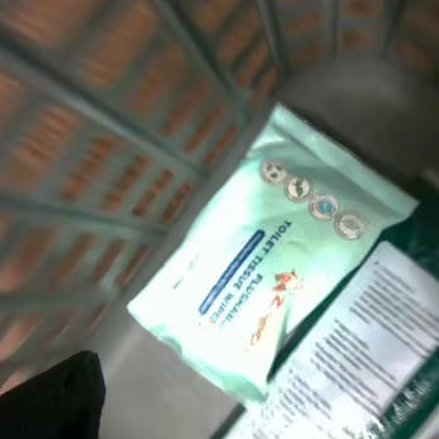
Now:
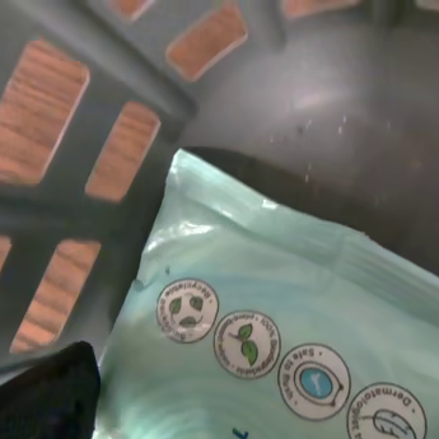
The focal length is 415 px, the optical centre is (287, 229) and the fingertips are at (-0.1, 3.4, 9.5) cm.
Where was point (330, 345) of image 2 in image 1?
[332, 193]
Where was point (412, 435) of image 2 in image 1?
[359, 230]
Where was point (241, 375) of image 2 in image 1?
[293, 199]
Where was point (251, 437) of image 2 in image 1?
[293, 224]
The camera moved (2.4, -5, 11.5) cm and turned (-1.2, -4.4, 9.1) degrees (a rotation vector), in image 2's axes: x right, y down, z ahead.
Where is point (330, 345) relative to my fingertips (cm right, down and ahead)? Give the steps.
In image 1: (332, 193)
Lens distortion: small
Without the rotation = (332, 193) rotated by (1.2, 4.4, -9.1) degrees = (358, 175)
Disparity in y = 175 - 345 = -170 px
Pixels from centre = 175 - 229 = -54 px
Depth = (focal length * move down - pixels from centre * move ahead) / disparity = (415 * (-5) - (-54) * 11.5) / (-170) = (-2075 - (-621)) / (-170) = -1454 / (-170) = 8.6 cm
Right of the camera = (x - centre x) * depth / focal length = (330 - 287) * 8.6 / 415 = 0.9 cm
Down from the camera = (y - centre y) * depth / focal length = (345 - 229) * 8.6 / 415 = 2.4 cm
Offset = (right, down, depth) - fingertips = (0.9, 2.4, 8.6) - (-0.1, 3.4, 9.5) = (1.0, -1.0, -0.9) cm
If I closed now, would that point be between the fingertips? maybe
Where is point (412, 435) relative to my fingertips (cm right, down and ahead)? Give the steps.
In image 1: (359, 230)
Lens distortion: small
Without the rotation = (359, 230) rotated by (1.2, 4.4, -9.1) degrees = (391, 207)
Disparity in y = 207 - 435 = -228 px
Pixels from centre = 207 - 229 = -22 px
Depth = (focal length * move down - pixels from centre * move ahead) / disparity = (415 * (-5) - (-22) * 11.5) / (-228) = (-2075 - (-253)) / (-228) = -1822 / (-228) = 8.0 cm
Right of the camera = (x - centre x) * depth / focal length = (412 - 287) * 8.0 / 415 = 2.4 cm
Down from the camera = (y - centre y) * depth / focal length = (435 - 229) * 8.0 / 415 = 4.0 cm
Offset = (right, down, depth) - fingertips = (2.4, 4.0, 8.0) - (-0.1, 3.4, 9.5) = (2.5, 0.6, -1.5) cm
If I closed now, would that point be between the fingertips? maybe
